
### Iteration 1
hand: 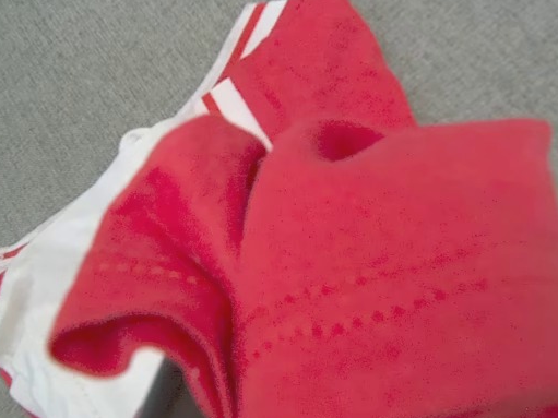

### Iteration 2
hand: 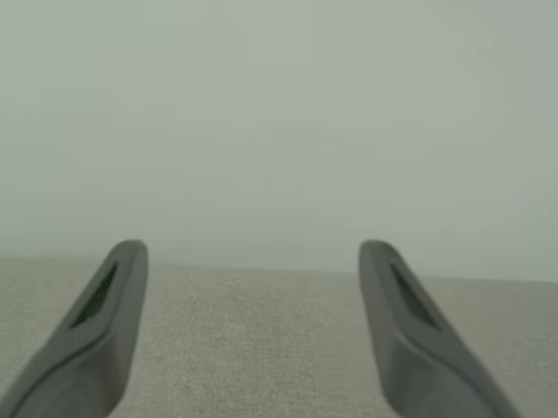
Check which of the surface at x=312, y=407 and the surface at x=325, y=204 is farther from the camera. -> The surface at x=325, y=204, it's more distant.
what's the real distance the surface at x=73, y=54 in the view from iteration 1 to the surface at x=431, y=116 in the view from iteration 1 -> roughly 14 cm
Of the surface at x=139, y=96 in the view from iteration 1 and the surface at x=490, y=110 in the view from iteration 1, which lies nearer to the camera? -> Should be the surface at x=490, y=110 in the view from iteration 1.
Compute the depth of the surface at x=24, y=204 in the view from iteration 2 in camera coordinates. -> It's about 68 cm away.
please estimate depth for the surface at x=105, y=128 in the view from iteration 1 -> It's about 20 cm away.
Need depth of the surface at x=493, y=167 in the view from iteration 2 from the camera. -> Close to 62 cm.
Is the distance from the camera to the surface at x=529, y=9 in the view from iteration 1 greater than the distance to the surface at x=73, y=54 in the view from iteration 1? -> No.
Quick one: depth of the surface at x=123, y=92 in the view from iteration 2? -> The surface at x=123, y=92 in the view from iteration 2 sits about 62 cm away.
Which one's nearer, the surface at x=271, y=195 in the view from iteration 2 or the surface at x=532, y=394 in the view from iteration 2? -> The surface at x=532, y=394 in the view from iteration 2 is the nearer one.
